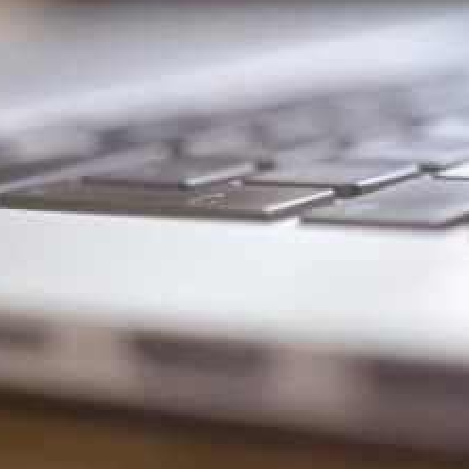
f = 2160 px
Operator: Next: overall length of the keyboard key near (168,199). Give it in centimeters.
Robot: 3.7 cm.
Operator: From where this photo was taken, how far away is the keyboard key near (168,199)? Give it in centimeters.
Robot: 24.4 cm.
